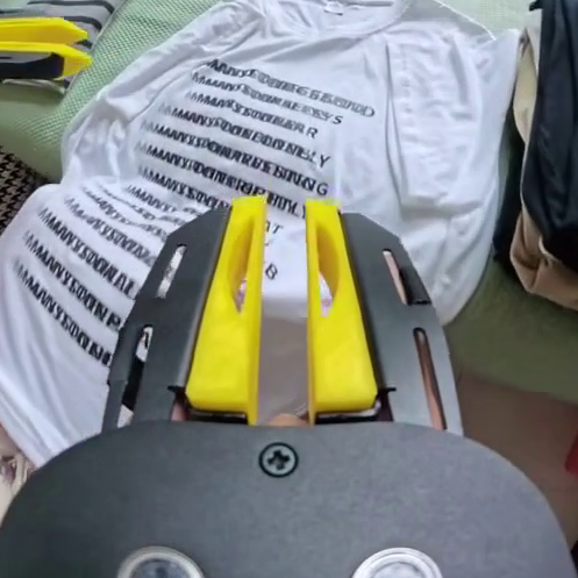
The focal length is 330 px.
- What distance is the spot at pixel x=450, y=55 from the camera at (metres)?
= 0.31
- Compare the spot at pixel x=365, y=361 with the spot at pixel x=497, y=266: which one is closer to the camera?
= spot at pixel x=365, y=361
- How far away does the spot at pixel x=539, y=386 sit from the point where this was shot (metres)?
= 0.32
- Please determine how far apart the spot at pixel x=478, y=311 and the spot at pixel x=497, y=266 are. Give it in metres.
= 0.05
